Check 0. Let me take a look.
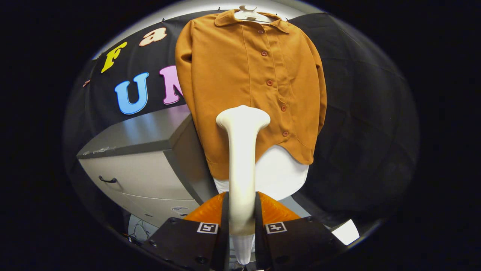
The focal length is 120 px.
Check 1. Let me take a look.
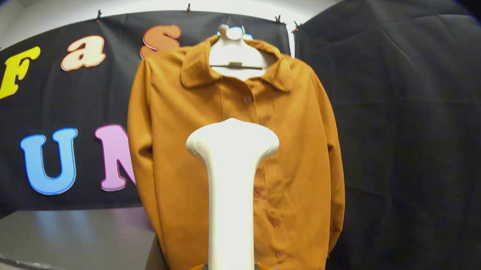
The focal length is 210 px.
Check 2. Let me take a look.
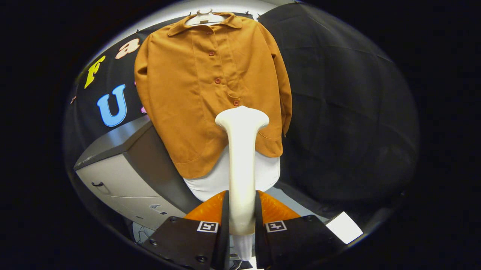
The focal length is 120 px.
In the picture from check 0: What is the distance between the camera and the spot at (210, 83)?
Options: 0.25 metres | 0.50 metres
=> 0.25 metres
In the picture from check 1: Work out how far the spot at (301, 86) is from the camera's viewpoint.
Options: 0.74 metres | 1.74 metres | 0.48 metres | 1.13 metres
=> 0.48 metres
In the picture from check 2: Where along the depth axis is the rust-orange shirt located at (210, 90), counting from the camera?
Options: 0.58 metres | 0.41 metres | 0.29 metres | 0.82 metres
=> 0.29 metres
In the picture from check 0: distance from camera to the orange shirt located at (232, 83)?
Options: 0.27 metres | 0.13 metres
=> 0.27 metres
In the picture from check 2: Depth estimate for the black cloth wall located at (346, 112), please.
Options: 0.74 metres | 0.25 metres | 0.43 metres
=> 0.43 metres
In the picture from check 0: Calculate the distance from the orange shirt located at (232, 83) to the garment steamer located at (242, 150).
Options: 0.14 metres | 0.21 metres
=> 0.21 metres
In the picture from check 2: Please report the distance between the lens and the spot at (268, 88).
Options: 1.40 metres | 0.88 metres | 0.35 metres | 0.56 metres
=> 0.35 metres
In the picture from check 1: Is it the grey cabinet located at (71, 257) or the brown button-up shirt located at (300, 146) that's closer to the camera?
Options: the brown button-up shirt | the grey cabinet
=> the grey cabinet
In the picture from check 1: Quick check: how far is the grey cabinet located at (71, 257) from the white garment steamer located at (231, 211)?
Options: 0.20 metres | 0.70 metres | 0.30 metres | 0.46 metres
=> 0.30 metres
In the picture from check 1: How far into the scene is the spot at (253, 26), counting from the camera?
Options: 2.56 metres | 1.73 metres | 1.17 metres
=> 1.17 metres
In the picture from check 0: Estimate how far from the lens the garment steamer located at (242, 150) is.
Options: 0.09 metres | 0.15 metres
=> 0.15 metres
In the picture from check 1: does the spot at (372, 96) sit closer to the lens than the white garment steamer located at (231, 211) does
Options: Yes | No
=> No
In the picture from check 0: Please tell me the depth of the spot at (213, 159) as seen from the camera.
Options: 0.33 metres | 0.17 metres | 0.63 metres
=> 0.33 metres
